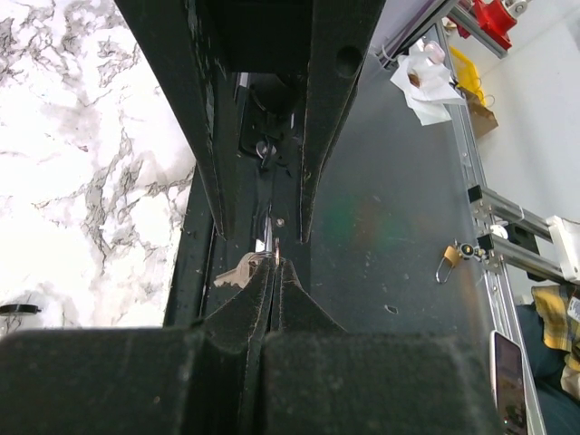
Find the distance between point x=213, y=236 and the camera.
15.2 inches
How far is point x=25, y=111 located from point x=212, y=247?
8.5 inches
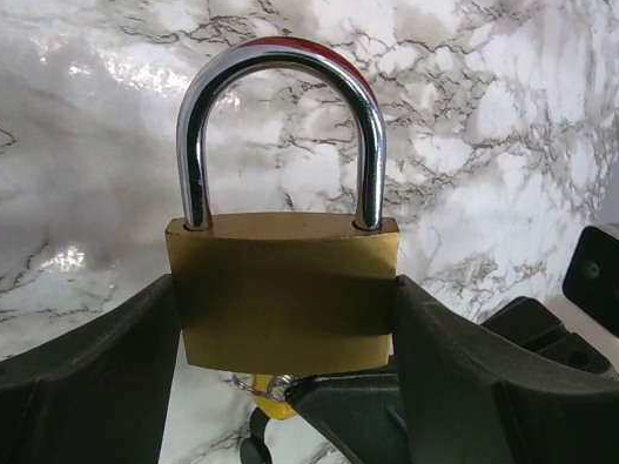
Find the distance between point x=335, y=107 and the camera.
9.2 inches
How far is point x=461, y=49 located from point x=56, y=149?
9.8 inches
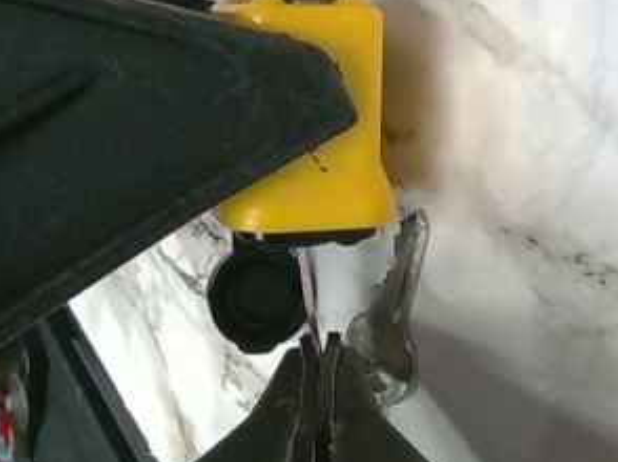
Find the distance between point x=528, y=282 and the camera.
5.0 inches
How far is point x=452, y=276 located from point x=528, y=282?
0.7 inches
